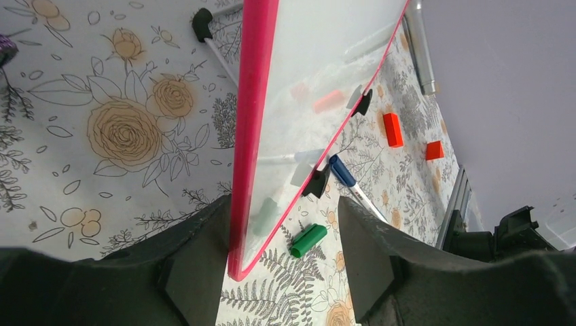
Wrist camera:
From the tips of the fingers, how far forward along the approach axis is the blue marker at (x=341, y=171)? 11.3 cm from the fingertips.
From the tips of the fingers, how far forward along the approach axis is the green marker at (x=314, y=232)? 3.8 cm from the fingertips.
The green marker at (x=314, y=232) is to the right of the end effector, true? yes
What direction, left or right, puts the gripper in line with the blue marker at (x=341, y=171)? My answer: right.
